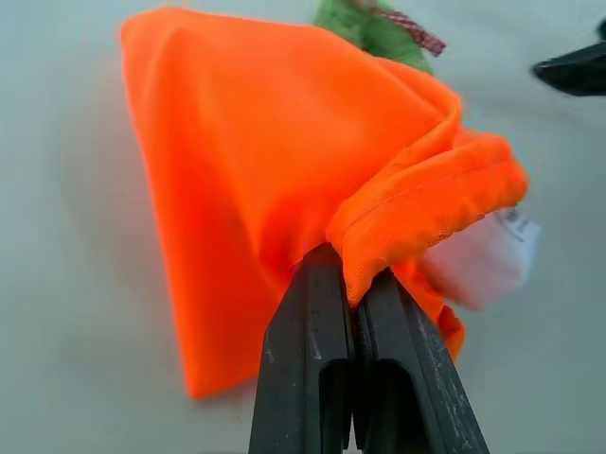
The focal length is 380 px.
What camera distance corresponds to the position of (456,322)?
0.118 meters

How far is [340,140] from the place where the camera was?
10.4cm

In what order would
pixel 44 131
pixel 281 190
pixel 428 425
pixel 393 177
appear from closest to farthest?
pixel 428 425, pixel 393 177, pixel 281 190, pixel 44 131

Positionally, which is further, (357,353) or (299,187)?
(299,187)

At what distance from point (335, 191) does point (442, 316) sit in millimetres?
50

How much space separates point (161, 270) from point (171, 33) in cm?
8.4

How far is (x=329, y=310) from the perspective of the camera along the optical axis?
0.066 m

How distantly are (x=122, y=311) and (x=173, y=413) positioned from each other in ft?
0.114

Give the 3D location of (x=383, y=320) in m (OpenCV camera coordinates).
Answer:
(0.014, 0.016, 0.065)

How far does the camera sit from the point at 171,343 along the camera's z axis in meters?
0.116

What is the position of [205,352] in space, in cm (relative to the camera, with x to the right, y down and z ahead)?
(-2.9, 3.7, 11.2)

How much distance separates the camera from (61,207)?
0.128 m

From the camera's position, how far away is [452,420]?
54 millimetres

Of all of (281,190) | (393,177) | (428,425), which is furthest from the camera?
(281,190)

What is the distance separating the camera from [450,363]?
2.43 inches

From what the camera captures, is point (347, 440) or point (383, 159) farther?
point (383, 159)

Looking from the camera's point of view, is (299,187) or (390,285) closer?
(390,285)

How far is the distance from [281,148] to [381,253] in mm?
51

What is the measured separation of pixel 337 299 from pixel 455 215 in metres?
0.029

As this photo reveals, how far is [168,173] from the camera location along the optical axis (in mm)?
124

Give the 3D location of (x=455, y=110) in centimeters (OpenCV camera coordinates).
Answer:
(4.2, -3.3, 10.2)

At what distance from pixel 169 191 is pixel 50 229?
0.139 feet

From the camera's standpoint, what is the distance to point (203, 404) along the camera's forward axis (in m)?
0.111
